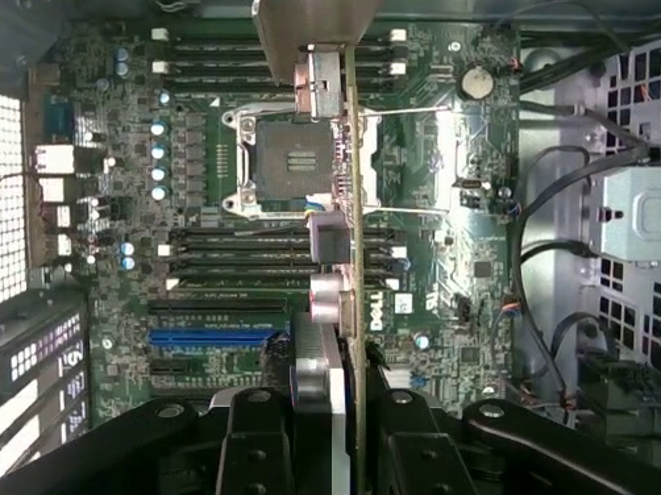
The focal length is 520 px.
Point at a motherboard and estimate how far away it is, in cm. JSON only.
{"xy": [187, 241], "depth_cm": 33.8}
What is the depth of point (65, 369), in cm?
31.1
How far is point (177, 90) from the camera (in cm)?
33.2
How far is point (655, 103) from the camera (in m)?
0.298
